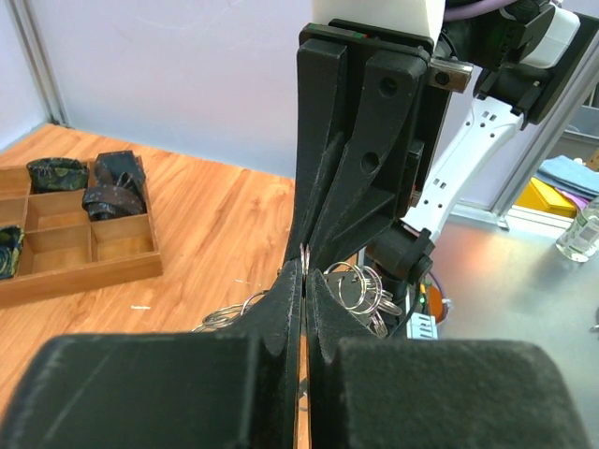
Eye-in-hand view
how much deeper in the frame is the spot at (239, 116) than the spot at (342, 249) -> 0.574 m.
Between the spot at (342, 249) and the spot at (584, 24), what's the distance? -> 0.413 m.
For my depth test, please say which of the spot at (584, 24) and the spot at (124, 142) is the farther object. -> The spot at (124, 142).
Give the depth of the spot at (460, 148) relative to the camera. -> 0.469 m.
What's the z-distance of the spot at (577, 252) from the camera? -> 0.706 m.
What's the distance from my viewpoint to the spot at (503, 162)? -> 0.736 m.
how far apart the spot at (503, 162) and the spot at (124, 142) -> 0.794 m.
